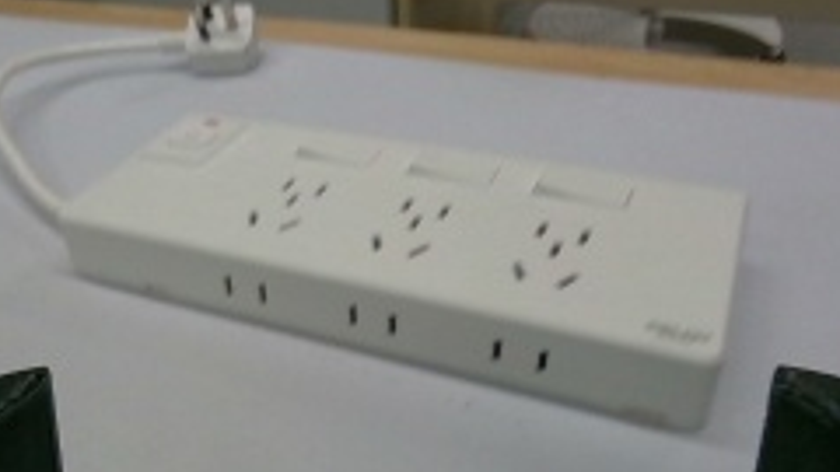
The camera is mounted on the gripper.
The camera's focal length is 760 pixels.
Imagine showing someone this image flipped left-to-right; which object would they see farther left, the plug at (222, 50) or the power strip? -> the power strip
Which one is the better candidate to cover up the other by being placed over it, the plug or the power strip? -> the power strip
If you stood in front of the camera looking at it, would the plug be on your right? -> yes
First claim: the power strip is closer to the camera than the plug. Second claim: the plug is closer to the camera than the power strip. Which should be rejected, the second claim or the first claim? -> the second claim
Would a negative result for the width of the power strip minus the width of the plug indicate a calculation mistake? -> yes
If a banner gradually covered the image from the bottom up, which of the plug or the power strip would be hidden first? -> the power strip
